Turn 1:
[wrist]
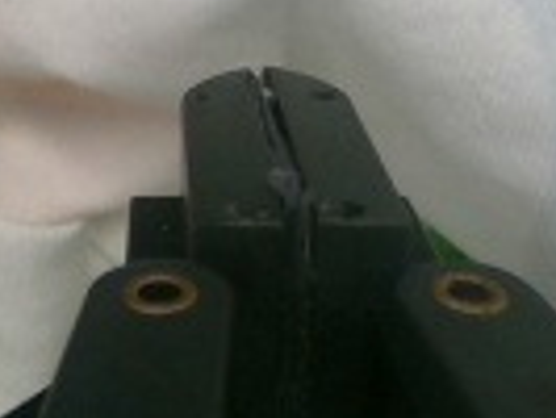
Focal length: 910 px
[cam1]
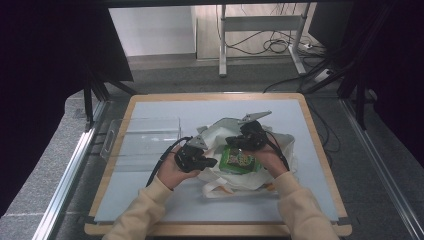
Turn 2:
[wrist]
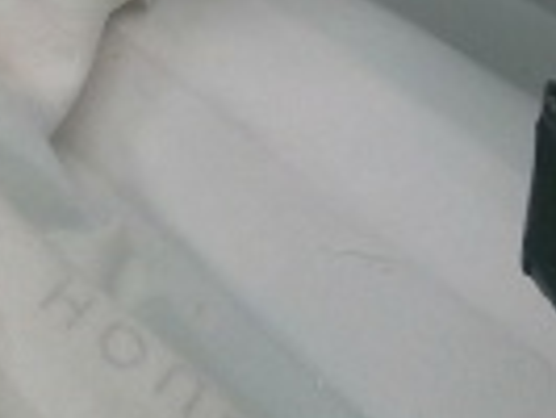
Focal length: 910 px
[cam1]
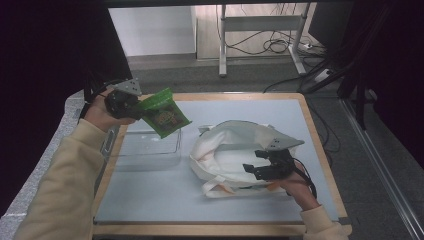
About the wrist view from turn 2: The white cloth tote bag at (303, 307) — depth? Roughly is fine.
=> 20 centimeters
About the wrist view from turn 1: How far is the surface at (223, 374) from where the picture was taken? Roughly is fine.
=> 6 centimeters
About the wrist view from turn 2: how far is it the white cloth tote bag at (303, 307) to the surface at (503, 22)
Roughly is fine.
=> 9 centimeters
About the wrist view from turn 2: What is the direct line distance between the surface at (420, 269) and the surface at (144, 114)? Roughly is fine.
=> 8 centimeters
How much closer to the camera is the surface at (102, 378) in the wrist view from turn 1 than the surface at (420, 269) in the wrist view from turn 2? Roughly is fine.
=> 14 centimeters
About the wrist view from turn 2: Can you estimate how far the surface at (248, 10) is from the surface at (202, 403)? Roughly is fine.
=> 13 centimeters
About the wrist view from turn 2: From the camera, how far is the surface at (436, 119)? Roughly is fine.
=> 23 centimeters
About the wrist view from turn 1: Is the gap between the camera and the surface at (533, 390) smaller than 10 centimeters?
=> yes
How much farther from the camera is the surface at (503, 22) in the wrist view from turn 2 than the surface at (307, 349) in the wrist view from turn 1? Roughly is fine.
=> 16 centimeters
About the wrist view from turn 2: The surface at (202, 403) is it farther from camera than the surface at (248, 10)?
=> no
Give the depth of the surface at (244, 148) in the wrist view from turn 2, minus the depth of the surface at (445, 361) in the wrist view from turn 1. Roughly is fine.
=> 16 centimeters
